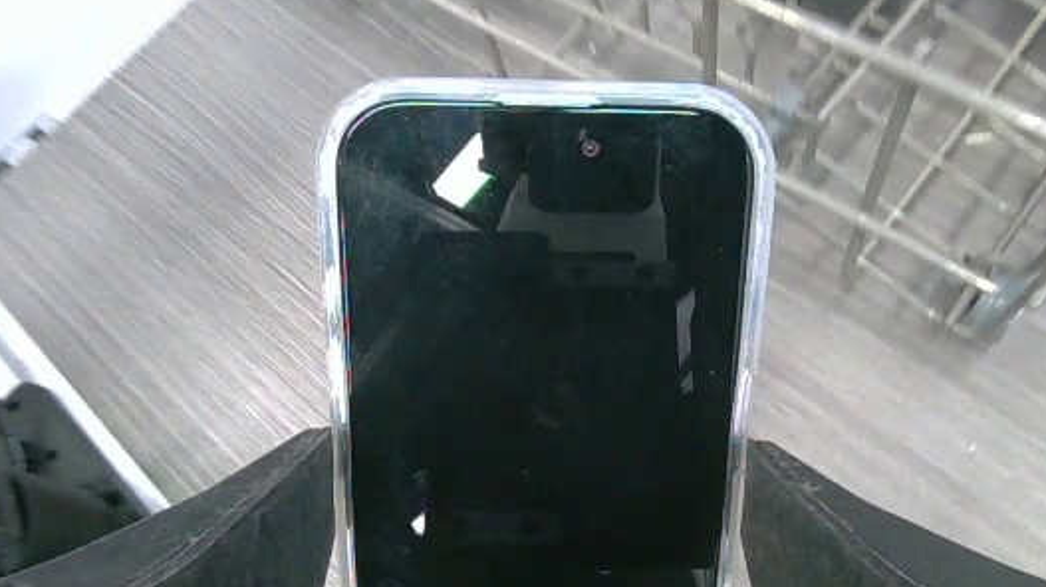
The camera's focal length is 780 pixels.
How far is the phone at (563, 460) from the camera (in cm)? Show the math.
True size ≈ 7.3 cm
Edges: (334, 460), (745, 460)
Size in pixels = 745 - 334 = 411 px
Distance = focal length * true size / size in pixels = 780 * 7.3 / 411 = 13.9 cm
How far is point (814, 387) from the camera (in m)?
0.33
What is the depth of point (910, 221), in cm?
34.7
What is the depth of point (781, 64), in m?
0.38
